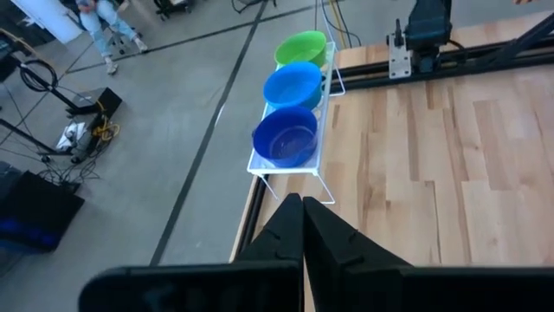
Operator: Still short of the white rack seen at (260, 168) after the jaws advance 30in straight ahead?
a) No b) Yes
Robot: a
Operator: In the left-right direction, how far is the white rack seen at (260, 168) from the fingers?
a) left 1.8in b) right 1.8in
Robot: a
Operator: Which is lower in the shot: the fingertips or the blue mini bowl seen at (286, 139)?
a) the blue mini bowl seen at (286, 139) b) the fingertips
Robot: b
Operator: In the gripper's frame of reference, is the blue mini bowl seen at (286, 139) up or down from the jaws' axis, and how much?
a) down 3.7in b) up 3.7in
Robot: a
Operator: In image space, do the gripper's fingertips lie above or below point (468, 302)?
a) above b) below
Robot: a
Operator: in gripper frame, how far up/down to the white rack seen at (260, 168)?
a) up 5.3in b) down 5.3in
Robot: b
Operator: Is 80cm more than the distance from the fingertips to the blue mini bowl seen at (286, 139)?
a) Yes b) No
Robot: a
